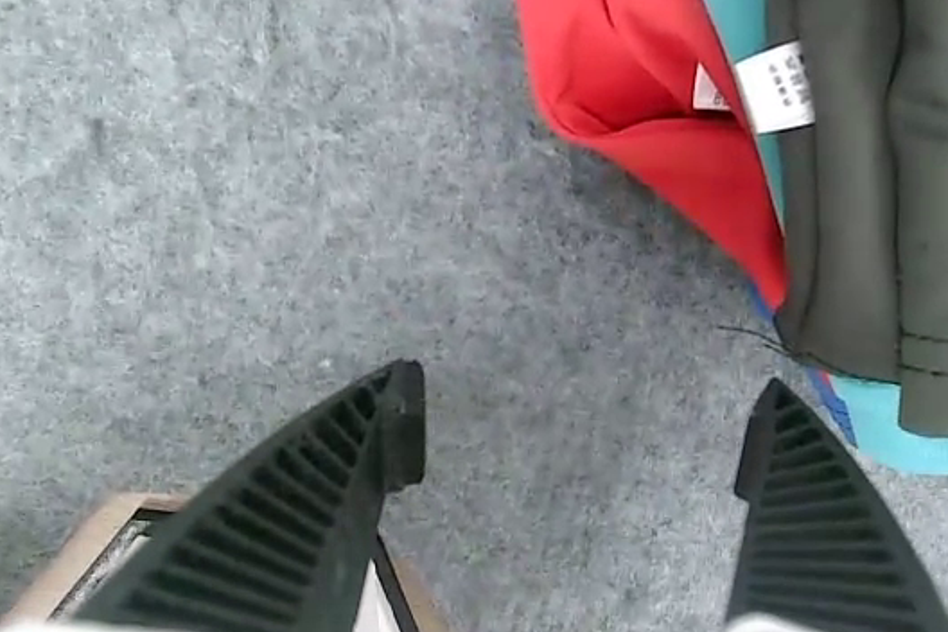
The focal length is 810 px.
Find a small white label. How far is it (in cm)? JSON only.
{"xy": [771, 76], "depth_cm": 15.0}
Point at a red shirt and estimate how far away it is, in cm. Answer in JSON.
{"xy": [620, 35], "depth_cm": 18.8}
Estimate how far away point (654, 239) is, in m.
0.24
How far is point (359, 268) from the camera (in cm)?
22.5
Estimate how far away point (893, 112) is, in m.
0.15
